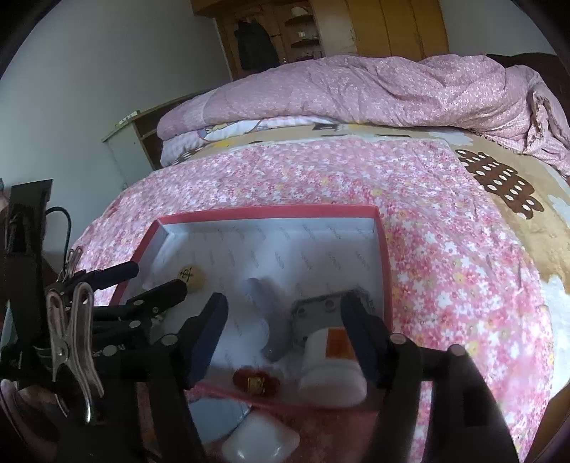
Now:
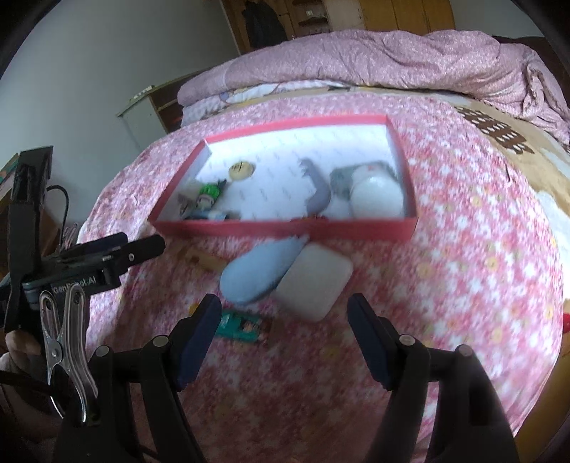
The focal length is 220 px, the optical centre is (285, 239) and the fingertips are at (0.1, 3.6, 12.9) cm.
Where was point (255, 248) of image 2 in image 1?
[200, 402]
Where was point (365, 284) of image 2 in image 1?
[313, 449]
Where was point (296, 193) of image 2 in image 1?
[248, 330]
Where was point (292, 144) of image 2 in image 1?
[253, 239]
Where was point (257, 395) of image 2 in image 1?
out of view
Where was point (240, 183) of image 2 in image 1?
[189, 297]
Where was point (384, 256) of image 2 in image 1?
[339, 424]
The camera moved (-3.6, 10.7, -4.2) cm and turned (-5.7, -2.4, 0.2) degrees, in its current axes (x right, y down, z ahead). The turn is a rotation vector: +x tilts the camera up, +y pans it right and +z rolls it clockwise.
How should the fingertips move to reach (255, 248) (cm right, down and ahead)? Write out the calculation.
Match in image 1: (200, 402)
Lens distortion: too large to triangulate
Estimated depth ≈ 19.0 cm
Right of the camera = (x − centre x) × depth ÷ focal length = (255 − 285) × 19.0 ÷ 220 = -2.6 cm
Down from the camera = (y − centre y) × depth ÷ focal length = (248 − 239) × 19.0 ÷ 220 = 0.8 cm
From the fingertips = (right, down, depth) − fingertips = (-2.6, 0.8, 19.0) − (0.1, 3.6, 12.9) = (-2.7, -2.8, 6.1) cm
Is that point where the fingertips would close? no
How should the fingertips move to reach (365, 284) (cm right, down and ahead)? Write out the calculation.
Match in image 1: (313, 449)
Lens distortion: too large to triangulate
Estimated depth ≈ 16.0 cm
Right of the camera ≈ 6.2 cm
Down from the camera ≈ 3.5 cm
From the fingertips = (right, down, depth) − fingertips = (6.2, 3.5, 16.0) − (0.1, 3.6, 12.9) = (6.1, -0.1, 3.1) cm
Is that point where the fingertips would close? no
